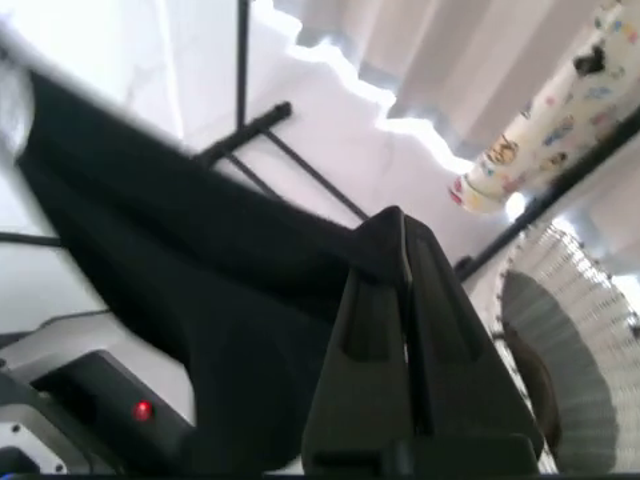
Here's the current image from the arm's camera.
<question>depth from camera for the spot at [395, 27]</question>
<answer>~124cm</answer>
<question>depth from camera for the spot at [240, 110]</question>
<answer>~115cm</answer>
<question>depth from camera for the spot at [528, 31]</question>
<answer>~98cm</answer>
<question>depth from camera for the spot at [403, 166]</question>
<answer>~131cm</answer>
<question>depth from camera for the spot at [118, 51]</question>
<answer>~132cm</answer>
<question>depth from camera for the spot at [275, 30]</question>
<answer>~147cm</answer>
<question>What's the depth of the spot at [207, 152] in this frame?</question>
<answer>~118cm</answer>
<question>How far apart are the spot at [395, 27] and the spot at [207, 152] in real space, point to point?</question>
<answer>~65cm</answer>
